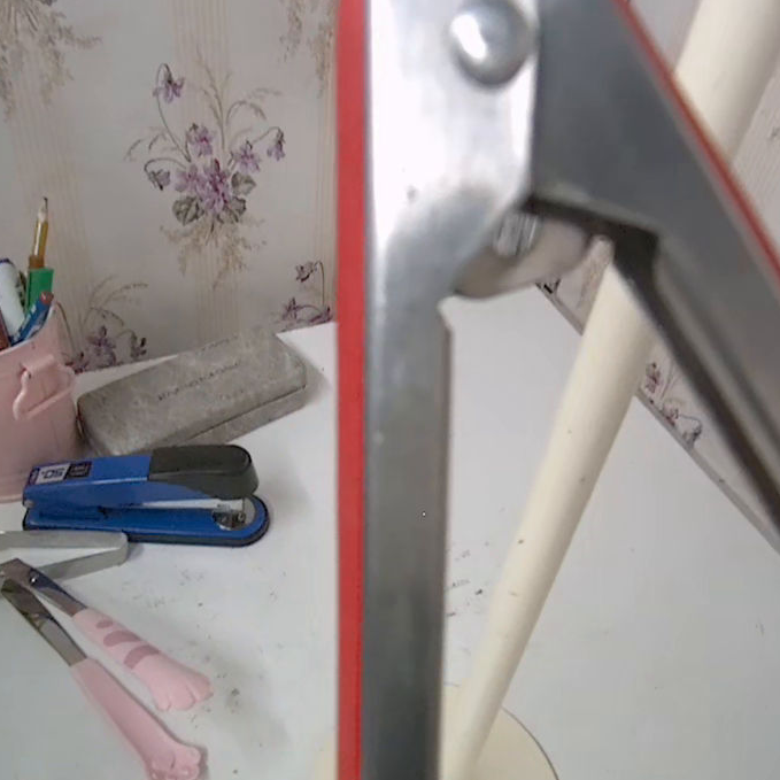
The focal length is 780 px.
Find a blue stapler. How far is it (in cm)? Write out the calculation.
Location: (176, 493)
Edges: (25, 501), (255, 495)
Size in the image = sqrt((255 - 25)^2 + (501 - 495)^2) = 230 px
Real size ≈ 14.7 cm
Distance from the camera = focal length * real size / size in the image = 780 * 14.7 / 230 = 49.9 cm
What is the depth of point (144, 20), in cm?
53.1
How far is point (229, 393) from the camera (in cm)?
57.2
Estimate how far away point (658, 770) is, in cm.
44.9
